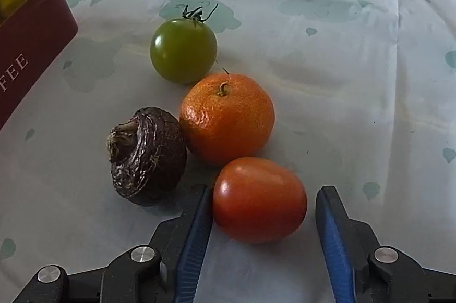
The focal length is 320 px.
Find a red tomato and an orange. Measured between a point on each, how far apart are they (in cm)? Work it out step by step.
Red tomato: at (260, 203), depth ≈ 10.1 cm
Orange: at (228, 116), depth ≈ 12.2 cm
Difference in the image plane ≈ 3.1 cm
Depth difference = 12.2 − 10.1 = 2.1 cm
Total distance = √(difference in the image plane² + depth difference²) = √(3.1² + 2.1²) = 3.7 cm
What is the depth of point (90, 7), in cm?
24.2
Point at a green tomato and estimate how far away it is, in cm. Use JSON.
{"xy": [184, 45], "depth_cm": 15.4}
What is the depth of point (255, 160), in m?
0.113
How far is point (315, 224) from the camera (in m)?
0.123
